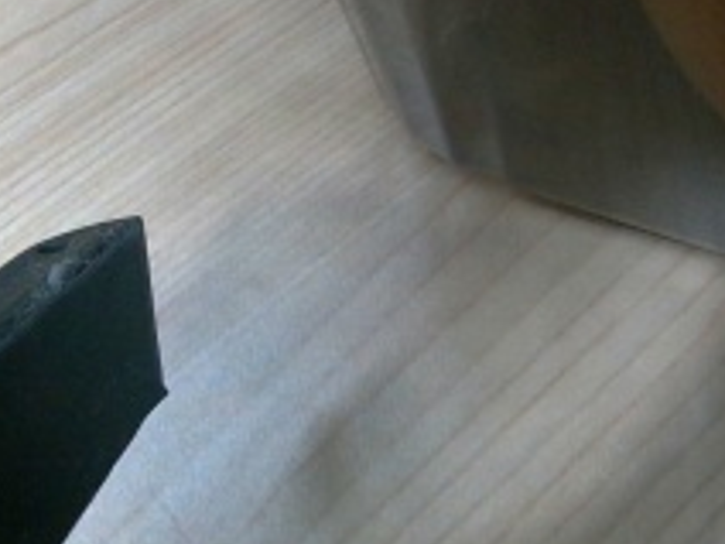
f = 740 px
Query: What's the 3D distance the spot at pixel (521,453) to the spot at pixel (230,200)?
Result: Approximately 7.1 centimeters
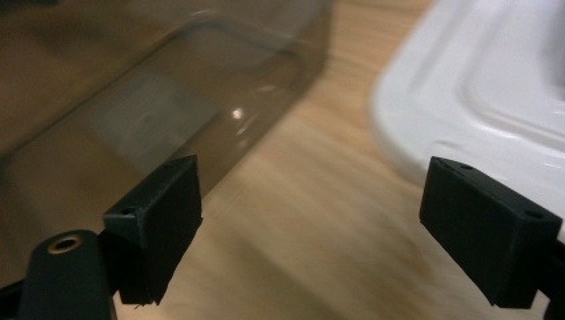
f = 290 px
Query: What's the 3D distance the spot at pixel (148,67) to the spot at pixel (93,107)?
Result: Approximately 4.1 centimeters
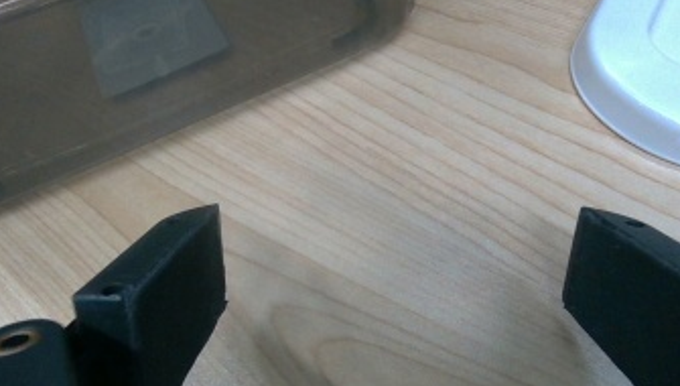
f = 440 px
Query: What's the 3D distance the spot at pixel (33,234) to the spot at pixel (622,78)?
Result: Approximately 18.3 centimeters
